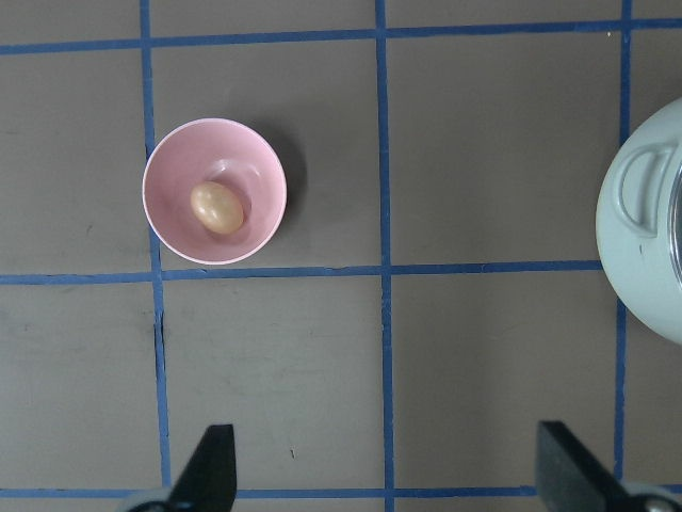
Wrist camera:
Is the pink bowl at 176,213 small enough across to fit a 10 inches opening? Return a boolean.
True
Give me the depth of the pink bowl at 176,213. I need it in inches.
19.4 inches.
